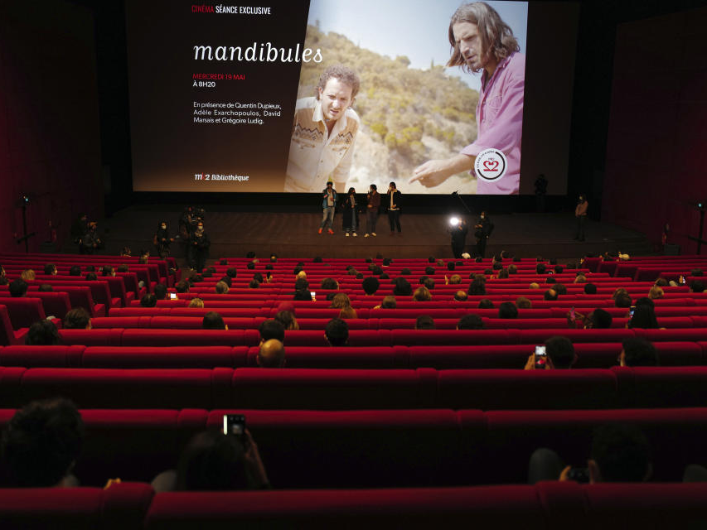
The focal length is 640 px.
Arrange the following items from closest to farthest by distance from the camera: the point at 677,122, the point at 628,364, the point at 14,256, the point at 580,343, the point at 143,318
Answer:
1. the point at 628,364
2. the point at 580,343
3. the point at 143,318
4. the point at 14,256
5. the point at 677,122

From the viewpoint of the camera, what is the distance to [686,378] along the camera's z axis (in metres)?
3.17

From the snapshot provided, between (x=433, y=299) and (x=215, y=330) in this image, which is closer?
(x=215, y=330)

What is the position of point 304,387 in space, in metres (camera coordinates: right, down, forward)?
(-0.23, 0.59, 3.07)

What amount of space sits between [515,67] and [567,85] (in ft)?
6.23

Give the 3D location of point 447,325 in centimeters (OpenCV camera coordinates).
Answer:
(79, 52, 544)

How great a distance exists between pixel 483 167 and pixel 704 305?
12228 millimetres

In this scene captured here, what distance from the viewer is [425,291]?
7.17 m

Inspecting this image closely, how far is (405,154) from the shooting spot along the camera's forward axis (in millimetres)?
18714

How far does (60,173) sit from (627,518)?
50.8 feet

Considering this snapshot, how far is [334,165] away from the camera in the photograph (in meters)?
18.6

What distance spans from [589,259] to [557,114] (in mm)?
8014

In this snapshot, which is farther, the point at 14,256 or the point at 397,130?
the point at 397,130

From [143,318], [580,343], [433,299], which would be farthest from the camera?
[433,299]

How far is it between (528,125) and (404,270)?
10207 millimetres

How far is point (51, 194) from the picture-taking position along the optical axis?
1453cm

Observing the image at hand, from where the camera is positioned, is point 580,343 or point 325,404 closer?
point 325,404

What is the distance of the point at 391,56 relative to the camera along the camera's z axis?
59.5 ft

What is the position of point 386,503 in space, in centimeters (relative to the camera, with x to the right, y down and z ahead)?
(9, 67, 180)

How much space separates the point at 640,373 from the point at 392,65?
16240 millimetres

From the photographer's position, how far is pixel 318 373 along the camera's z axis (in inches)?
123

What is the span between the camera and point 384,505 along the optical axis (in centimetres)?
180

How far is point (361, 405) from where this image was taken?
10.1ft
